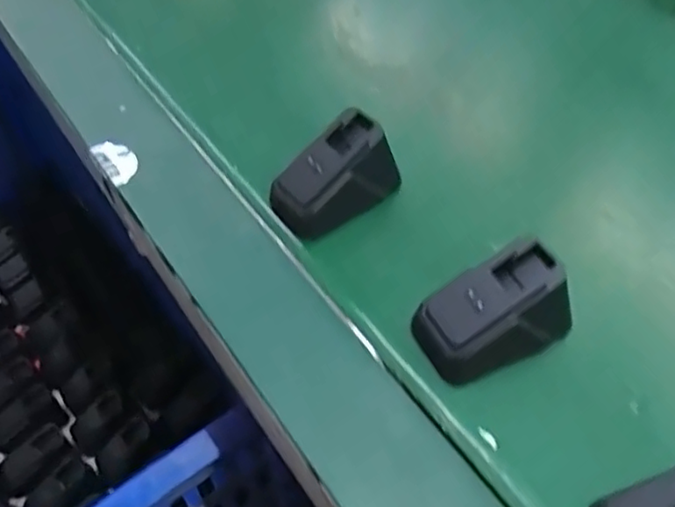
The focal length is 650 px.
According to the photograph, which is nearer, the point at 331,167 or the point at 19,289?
the point at 331,167

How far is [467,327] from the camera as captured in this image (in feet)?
0.927

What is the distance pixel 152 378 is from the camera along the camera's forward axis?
2.172 feet

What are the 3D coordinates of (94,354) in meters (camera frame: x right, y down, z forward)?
(-0.260, 0.108, 0.696)

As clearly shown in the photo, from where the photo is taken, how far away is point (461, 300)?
28.9 centimetres

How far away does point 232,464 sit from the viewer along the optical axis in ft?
1.450

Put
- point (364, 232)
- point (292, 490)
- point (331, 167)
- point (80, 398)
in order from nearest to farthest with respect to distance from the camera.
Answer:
point (331, 167) < point (292, 490) < point (80, 398) < point (364, 232)

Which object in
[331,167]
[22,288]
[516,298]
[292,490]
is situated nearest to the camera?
[516,298]

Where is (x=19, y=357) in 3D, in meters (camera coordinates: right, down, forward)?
(-0.341, 0.111, 0.699)

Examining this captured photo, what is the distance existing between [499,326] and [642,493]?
8.2cm

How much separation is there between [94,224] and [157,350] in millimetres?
164

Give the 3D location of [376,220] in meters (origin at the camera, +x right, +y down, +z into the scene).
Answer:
(0.072, -0.061, 1.206)

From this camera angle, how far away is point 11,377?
0.688 metres

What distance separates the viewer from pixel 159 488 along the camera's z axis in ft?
1.155

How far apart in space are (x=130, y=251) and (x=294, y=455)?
1.573 feet

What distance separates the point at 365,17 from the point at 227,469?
1.127 metres

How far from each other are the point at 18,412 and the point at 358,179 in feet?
1.619

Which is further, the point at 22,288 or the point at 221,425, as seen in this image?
the point at 22,288

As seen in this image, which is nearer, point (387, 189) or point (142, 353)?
point (387, 189)

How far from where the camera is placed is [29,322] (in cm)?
72.7

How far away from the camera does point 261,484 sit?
1.651 feet

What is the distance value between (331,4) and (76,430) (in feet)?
3.912

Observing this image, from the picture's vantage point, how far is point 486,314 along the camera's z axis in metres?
0.281
